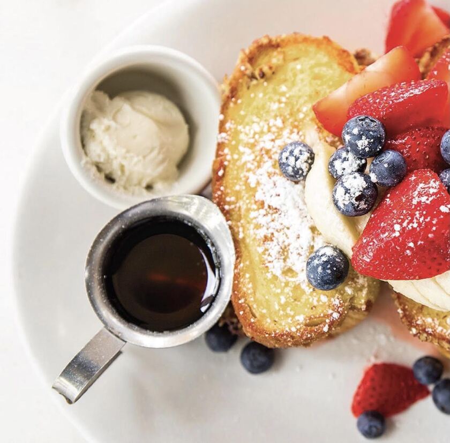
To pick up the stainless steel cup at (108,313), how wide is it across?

About 5.2 centimetres

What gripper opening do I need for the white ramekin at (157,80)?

About 6.5 centimetres

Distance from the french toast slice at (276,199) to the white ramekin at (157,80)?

About 7.2 centimetres

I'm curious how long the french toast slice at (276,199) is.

About 11.4 centimetres

